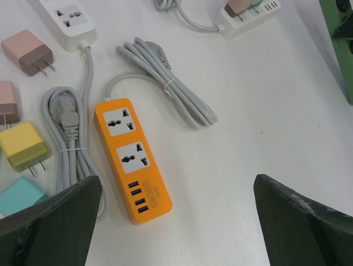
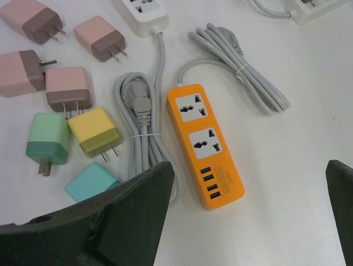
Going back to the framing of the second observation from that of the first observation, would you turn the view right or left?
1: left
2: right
1
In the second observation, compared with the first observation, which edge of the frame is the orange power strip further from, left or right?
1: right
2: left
2
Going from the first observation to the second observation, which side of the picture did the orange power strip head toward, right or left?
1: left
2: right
2
